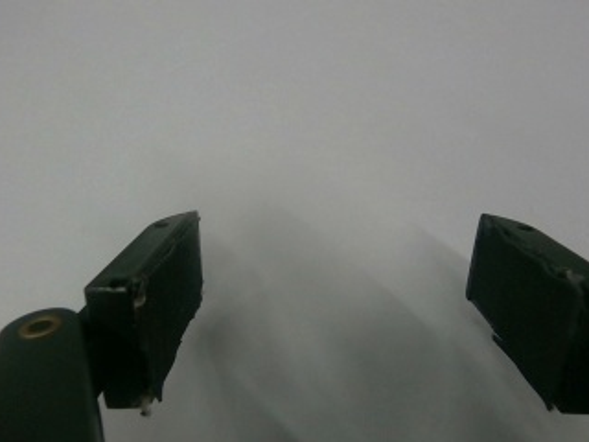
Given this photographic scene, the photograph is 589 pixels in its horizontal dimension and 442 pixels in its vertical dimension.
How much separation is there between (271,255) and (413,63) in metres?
0.130

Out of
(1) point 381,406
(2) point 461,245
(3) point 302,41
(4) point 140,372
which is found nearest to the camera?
(4) point 140,372

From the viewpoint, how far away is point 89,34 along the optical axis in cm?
18.6

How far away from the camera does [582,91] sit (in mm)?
204

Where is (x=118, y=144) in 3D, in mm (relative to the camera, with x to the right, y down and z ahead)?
(-71, -31, 161)

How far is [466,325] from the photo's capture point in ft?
0.447

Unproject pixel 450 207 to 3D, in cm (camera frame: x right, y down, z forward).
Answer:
(6.2, -0.5, 15.9)

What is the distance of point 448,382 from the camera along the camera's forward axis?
0.417 ft

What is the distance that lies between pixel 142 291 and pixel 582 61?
25.8cm

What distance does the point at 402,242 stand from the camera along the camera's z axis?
15.0 centimetres

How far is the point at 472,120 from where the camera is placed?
0.185m

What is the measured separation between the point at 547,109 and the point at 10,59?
25.1cm

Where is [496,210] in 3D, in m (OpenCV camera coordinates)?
(0.081, -0.004, 0.160)

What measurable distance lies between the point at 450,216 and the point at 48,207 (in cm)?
15.1

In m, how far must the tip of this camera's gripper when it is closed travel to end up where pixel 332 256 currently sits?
0.034

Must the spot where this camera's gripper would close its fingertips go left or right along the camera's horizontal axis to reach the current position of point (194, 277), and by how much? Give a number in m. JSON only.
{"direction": "left", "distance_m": 0.032}

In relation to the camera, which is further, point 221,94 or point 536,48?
point 536,48

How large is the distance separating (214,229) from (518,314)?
0.328 ft

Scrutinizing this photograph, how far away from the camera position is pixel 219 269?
13.9cm

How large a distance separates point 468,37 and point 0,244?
24.1 cm

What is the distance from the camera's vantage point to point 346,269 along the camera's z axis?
0.468 ft

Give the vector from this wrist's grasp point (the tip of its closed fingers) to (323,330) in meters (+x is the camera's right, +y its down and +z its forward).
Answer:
(0.000, 0.030, 0.020)

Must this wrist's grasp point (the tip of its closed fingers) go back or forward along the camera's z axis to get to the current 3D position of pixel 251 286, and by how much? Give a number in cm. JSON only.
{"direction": "forward", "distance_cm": 2.5}

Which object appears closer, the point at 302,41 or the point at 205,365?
the point at 205,365

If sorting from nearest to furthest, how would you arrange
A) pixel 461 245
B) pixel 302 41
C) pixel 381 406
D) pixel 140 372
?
1. pixel 140 372
2. pixel 381 406
3. pixel 461 245
4. pixel 302 41

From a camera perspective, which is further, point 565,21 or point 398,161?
point 565,21

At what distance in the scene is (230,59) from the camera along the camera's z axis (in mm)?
190
